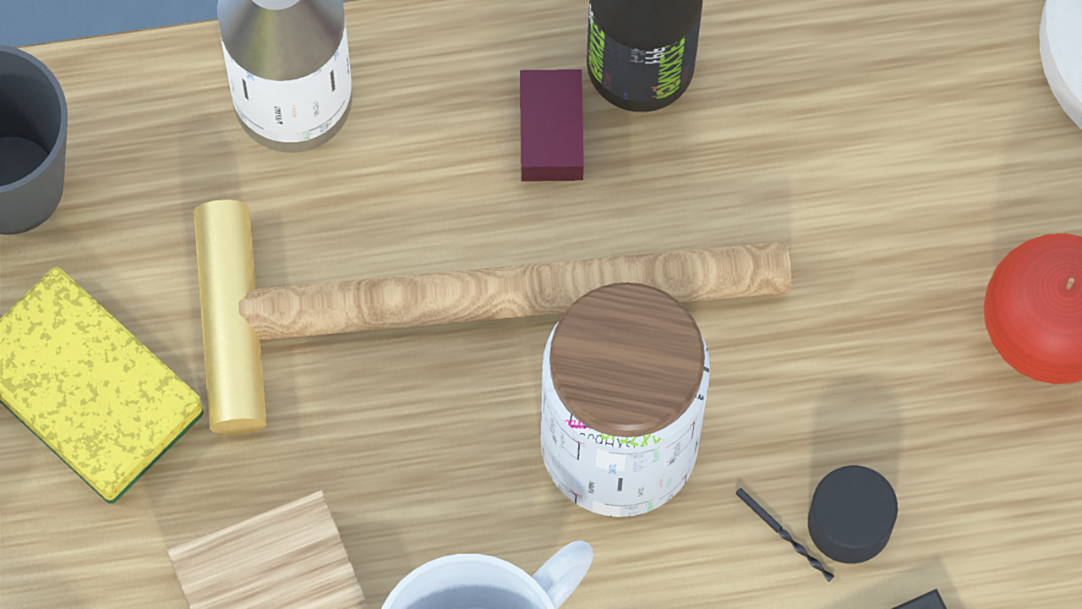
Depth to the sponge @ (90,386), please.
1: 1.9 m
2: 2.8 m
1
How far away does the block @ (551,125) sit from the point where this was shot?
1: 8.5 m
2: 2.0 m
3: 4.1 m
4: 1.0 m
2
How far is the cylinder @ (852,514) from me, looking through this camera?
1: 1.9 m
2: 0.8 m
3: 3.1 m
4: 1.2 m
1
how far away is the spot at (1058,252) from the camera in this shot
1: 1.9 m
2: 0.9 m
1
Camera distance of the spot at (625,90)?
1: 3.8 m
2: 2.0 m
2
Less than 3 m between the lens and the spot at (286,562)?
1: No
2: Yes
2
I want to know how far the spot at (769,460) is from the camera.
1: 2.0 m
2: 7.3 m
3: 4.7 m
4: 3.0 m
1
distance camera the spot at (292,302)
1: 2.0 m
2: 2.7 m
1
